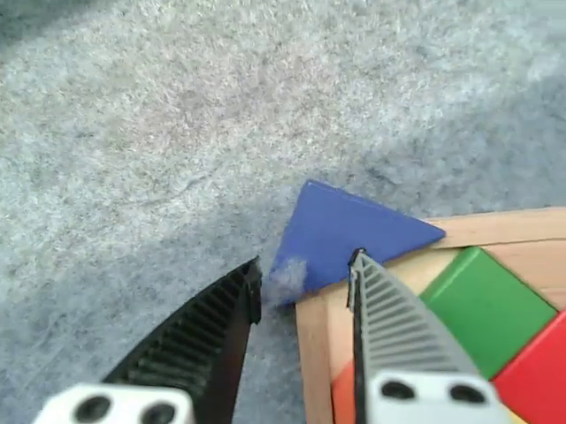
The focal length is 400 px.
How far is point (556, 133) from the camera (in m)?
0.13
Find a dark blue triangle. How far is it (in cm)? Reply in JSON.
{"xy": [332, 223], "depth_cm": 12.6}
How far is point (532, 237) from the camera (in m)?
0.13
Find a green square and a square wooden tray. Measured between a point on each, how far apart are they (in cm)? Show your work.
Green square: at (492, 313), depth: about 13.0 cm
Square wooden tray: at (525, 240), depth: about 12.9 cm
Difference in the image plane: about 2.6 cm
Depth difference = 13.0 - 12.9 = 0.1 cm
Total distance = sqrt(difference in the image plane^2 + depth difference^2) = sqrt(2.6^2 + 0.1^2) = 2.6 cm
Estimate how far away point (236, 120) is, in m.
0.14
